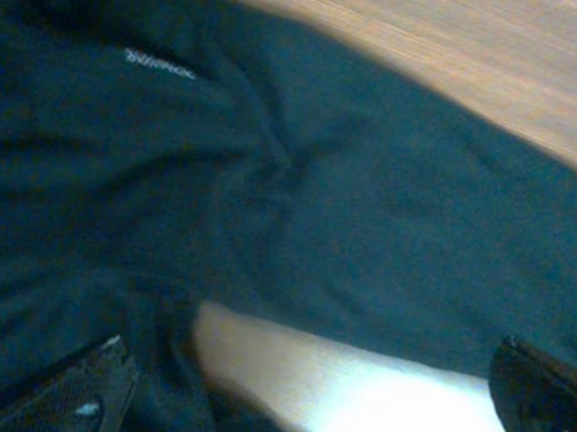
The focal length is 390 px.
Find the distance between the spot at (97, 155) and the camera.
About 10.5 in.
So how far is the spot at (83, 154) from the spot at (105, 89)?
About 1.8 in.
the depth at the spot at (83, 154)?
About 10.5 in.
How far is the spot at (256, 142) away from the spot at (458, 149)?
About 5.2 in.
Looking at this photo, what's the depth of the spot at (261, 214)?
About 10.2 in.
